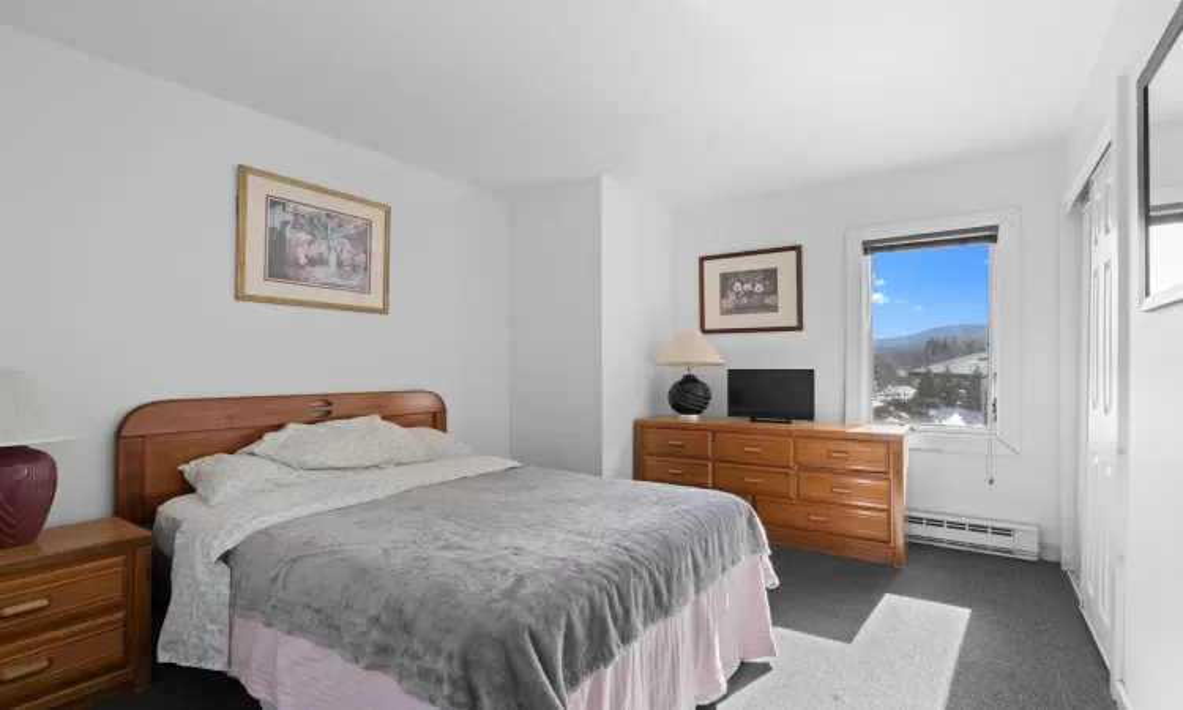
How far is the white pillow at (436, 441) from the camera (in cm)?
350.0
